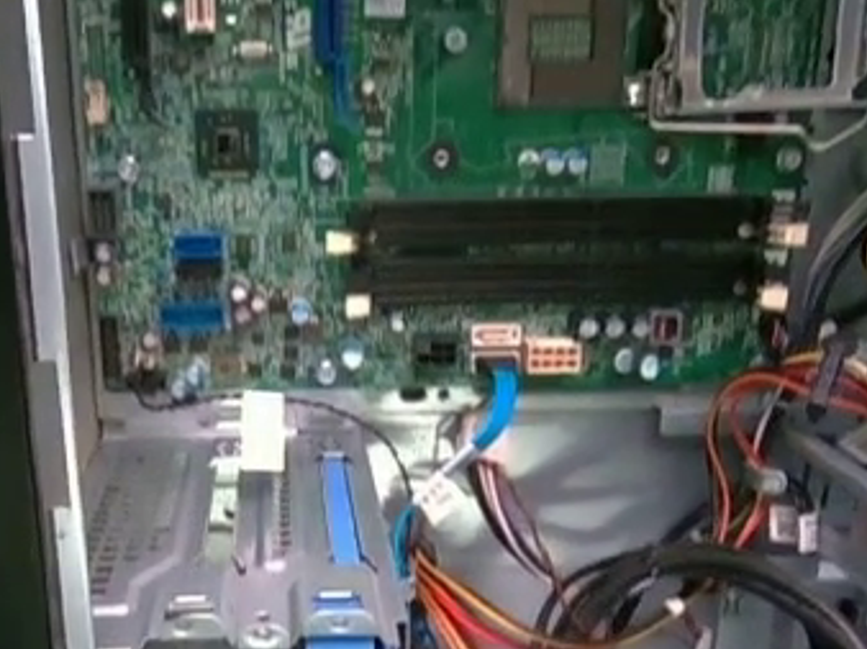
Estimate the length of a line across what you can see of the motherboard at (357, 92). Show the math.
Physical size ≈ 24.4 cm
Endpoints: (83, 92), (852, 92)
Size in the image = 852 − 83 = 769 px
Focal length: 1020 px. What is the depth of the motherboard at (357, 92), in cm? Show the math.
Depth = focal length × physical size / size in the image = 1020 × 24.4 / 769 = 32.4 cm
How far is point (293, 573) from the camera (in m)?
0.265
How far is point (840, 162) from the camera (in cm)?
35.2
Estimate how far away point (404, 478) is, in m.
0.391
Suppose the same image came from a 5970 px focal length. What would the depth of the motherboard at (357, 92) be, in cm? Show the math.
Depth = focal length × physical size / size in the image = 5970 × 24.4 / 769 = 189.4 cm
